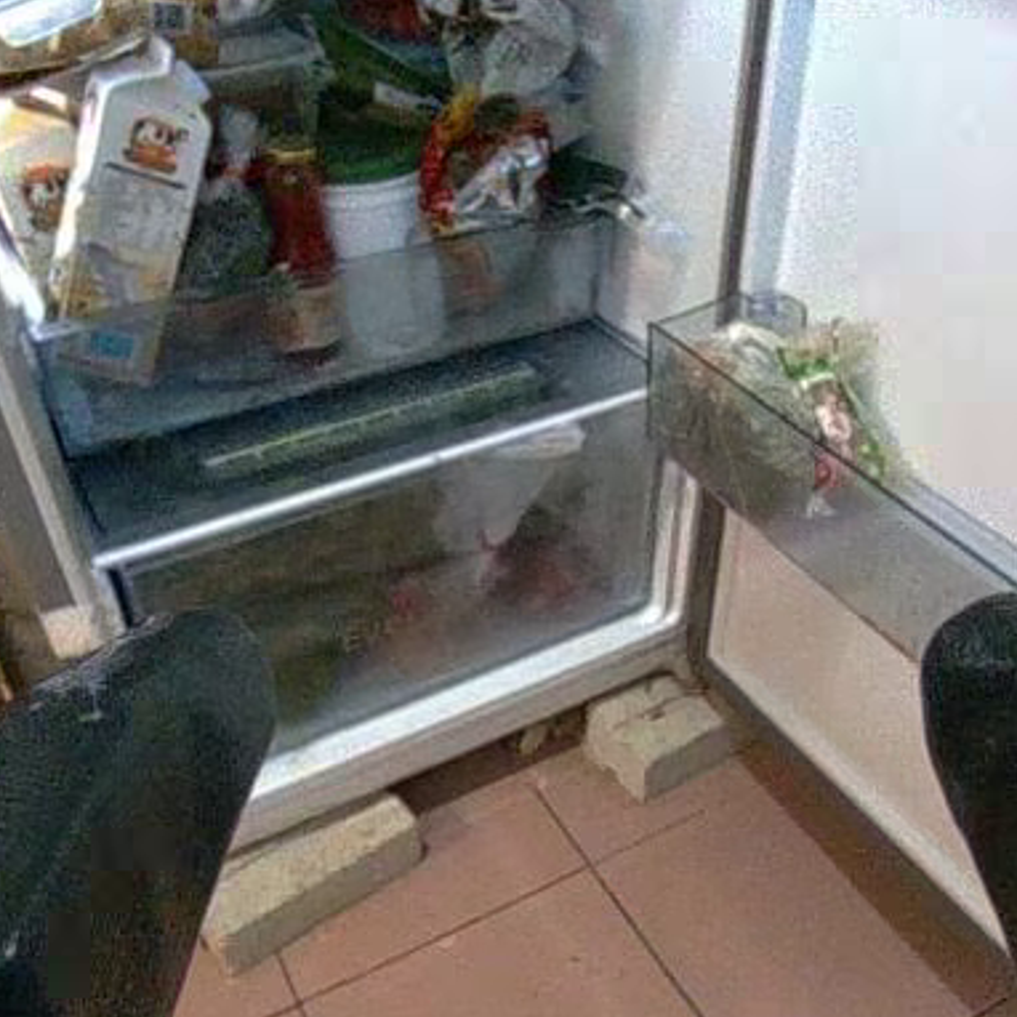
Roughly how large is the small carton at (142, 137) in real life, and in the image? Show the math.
Real size ≈ 16.9 cm
Edges: (108, 310), (162, 41)
Apparent size = √((162 − 108)² + (310 − 41)²) = 274 px
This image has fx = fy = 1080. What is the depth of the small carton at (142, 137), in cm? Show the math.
Distance from the camera = focal length × real size ÷ apparent size = 1080 × 16.9 ÷ 274 = 66.6 cm
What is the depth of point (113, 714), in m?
0.073
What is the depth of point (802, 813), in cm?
97.6
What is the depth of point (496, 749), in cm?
103.4
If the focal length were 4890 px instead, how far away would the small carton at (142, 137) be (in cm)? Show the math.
Distance from the camera = focal length × real size ÷ apparent size = 4890 × 16.9 ÷ 274 = 301.6 cm
